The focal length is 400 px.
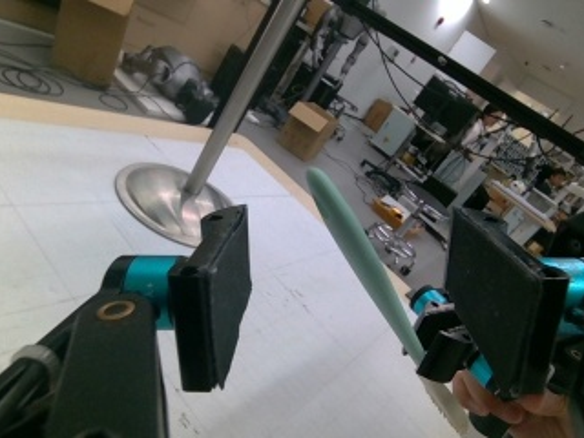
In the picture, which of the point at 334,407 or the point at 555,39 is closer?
the point at 334,407

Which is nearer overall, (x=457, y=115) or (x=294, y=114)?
(x=294, y=114)

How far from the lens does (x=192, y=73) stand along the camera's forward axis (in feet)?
7.878

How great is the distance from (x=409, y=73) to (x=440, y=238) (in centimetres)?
175.4

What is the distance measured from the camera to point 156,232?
382 millimetres

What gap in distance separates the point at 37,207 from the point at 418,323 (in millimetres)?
309

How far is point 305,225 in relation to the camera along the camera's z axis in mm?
577

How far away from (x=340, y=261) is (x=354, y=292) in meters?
0.061

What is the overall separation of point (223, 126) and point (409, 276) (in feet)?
7.257

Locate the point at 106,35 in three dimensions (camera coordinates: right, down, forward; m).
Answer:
(-0.899, -0.893, 1.959)

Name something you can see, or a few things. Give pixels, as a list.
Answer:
- handle (362, 254)

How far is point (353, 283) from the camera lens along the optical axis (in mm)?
512

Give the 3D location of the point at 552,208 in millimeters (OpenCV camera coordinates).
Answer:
(2220, -86, 3259)

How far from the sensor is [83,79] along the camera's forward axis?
2.066m

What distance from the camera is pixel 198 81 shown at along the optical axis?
2.424m

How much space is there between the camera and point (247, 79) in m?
0.382

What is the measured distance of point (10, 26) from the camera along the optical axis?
2.111 m

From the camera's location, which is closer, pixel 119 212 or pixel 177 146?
pixel 119 212
